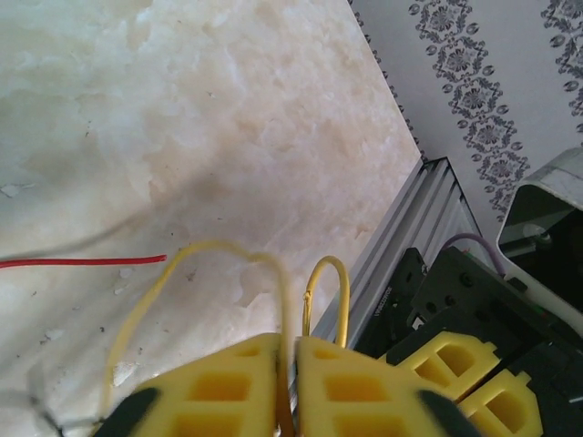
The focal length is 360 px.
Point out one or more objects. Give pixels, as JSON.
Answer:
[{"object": "yellow cable", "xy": [209, 245]}]

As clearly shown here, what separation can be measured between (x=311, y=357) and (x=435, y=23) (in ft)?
1.77

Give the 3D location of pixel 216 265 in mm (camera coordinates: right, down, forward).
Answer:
(-50, 32, 258)

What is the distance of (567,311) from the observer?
0.14 metres

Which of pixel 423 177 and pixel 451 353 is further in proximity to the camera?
pixel 423 177

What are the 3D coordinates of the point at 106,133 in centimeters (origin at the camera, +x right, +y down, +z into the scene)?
(-11.1, -5.5, 22.0)

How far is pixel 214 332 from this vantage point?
248mm

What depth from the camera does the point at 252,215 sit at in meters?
0.29

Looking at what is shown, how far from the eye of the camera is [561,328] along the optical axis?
139 millimetres

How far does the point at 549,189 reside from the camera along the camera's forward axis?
0.336 ft

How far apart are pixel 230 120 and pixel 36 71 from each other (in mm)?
131

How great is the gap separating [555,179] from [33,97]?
0.24m

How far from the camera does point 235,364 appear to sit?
2.90 inches

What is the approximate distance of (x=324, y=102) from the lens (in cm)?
38.1

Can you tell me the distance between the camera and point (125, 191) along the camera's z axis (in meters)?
0.22

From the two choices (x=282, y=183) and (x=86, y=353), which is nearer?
(x=86, y=353)

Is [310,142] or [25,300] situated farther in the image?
[310,142]

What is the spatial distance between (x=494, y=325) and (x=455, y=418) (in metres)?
0.10
